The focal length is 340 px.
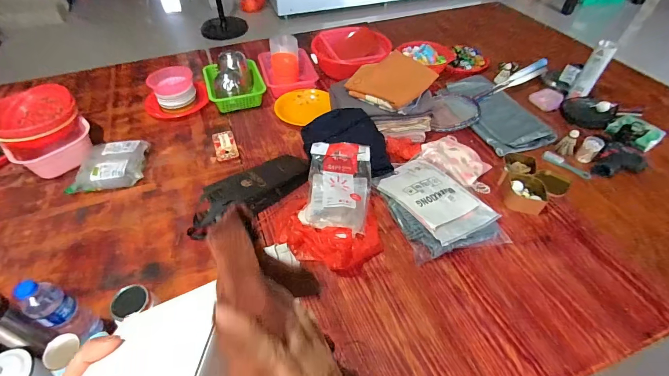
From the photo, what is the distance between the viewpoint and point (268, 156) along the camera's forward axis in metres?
1.16

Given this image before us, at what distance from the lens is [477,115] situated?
1287 mm

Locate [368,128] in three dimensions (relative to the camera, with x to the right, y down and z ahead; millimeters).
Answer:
(105, -188, 1071)

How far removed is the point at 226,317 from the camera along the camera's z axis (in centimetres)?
19.9

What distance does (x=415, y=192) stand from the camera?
991mm

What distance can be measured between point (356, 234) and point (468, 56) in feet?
3.69

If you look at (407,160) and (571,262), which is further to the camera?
(407,160)

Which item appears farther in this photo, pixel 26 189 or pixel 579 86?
pixel 579 86

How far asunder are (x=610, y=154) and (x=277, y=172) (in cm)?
107.0

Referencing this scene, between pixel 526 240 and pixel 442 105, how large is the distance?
613 mm

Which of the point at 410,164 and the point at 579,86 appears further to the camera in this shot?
the point at 579,86

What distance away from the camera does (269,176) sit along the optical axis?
1008 millimetres

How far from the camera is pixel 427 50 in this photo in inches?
58.96

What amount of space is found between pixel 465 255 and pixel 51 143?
1342 millimetres

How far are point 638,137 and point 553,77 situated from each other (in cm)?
39.9

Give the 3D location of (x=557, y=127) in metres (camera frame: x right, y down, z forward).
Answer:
(0.845, -0.233, 1.333)

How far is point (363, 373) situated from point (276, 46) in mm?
1250

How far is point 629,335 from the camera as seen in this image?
81.4 centimetres

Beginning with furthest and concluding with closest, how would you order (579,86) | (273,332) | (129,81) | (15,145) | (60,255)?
1. (129,81)
2. (579,86)
3. (15,145)
4. (60,255)
5. (273,332)

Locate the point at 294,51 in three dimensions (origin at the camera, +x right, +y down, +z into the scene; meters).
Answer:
(-0.173, -0.586, 1.431)

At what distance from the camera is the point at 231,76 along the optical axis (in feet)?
4.14

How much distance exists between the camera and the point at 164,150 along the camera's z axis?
118.0cm

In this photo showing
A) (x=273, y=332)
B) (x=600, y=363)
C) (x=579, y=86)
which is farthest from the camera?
(x=579, y=86)
